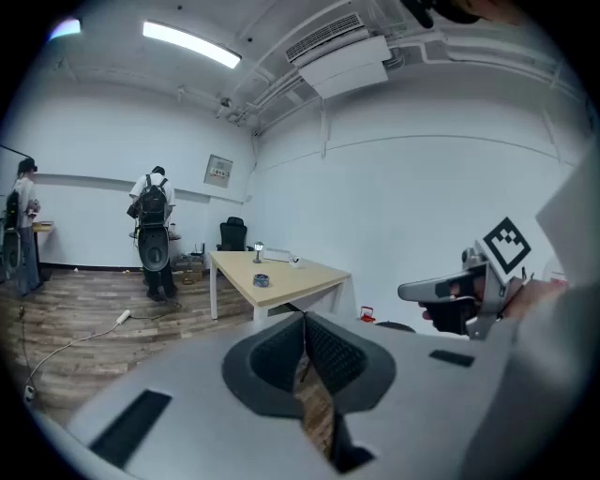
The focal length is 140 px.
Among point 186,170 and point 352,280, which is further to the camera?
point 186,170

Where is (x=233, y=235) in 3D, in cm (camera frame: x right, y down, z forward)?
(-125.8, -8.6, 250.9)

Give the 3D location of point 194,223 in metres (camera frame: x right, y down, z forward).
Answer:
(-1.909, -0.302, 2.185)

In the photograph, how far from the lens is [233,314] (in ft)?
4.822

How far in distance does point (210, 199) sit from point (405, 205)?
2879 millimetres

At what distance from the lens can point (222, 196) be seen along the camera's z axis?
7.941 feet

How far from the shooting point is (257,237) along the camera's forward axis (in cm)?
246.9

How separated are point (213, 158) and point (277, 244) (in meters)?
2.009

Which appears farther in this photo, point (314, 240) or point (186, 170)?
point (186, 170)

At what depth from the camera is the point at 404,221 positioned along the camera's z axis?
1045 mm

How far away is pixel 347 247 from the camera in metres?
1.382

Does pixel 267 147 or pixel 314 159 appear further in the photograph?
pixel 267 147

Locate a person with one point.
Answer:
[157, 281]

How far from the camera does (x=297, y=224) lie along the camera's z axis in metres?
1.839

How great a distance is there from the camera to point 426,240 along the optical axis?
0.924 meters

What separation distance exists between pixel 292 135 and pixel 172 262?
2932 millimetres

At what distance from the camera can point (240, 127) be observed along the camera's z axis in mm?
2334

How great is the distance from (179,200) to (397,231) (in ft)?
10.159
